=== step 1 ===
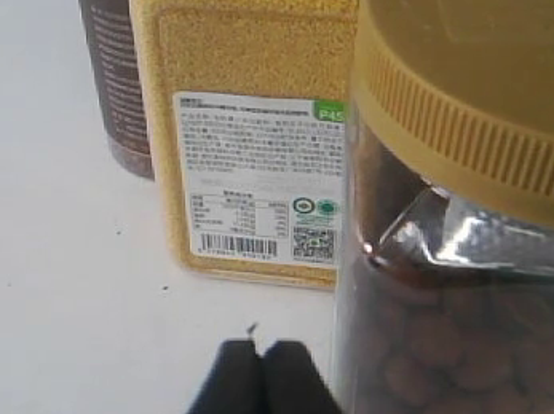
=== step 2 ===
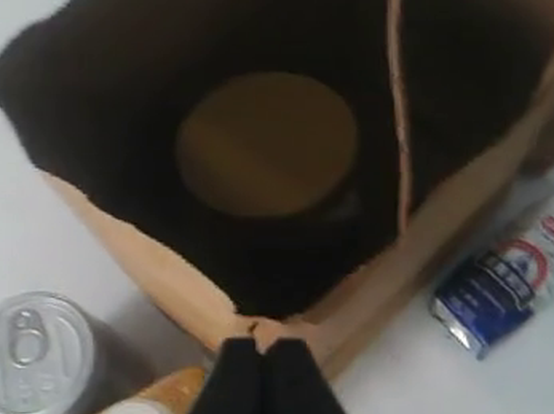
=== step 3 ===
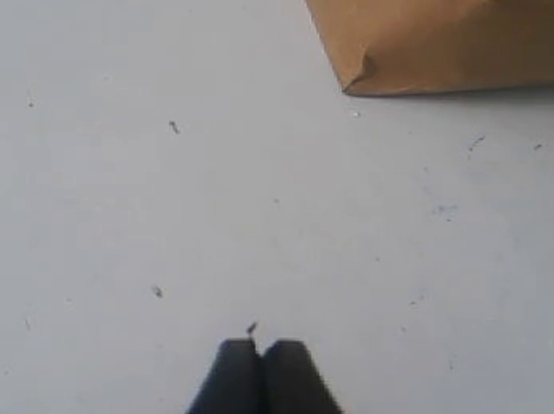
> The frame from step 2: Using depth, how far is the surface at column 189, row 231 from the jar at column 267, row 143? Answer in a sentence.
That's roughly 6.7 cm.
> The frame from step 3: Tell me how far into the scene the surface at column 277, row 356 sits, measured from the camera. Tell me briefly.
Depth: 11.1 cm.
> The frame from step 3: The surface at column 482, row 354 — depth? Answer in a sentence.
The depth is 26.2 cm.
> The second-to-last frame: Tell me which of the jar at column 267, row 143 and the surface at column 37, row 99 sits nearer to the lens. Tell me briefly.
the surface at column 37, row 99
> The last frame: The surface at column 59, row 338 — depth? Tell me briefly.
Around 24.3 cm.
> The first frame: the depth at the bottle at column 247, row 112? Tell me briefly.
Approximately 24.5 cm.
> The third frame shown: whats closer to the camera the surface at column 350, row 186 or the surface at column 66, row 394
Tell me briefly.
the surface at column 66, row 394
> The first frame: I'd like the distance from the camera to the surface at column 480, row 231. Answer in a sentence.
It's about 14.2 cm away.
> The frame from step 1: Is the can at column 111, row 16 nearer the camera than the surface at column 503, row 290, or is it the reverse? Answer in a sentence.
The surface at column 503, row 290 is nearer the lens.
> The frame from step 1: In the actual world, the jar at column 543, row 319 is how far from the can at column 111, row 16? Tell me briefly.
~20.4 cm
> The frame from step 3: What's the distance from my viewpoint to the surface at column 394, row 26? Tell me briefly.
30.7 cm or so.
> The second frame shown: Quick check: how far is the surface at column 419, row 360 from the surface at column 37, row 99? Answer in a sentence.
They're about 30.3 cm apart.
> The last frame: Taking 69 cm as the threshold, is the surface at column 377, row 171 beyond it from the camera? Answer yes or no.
no
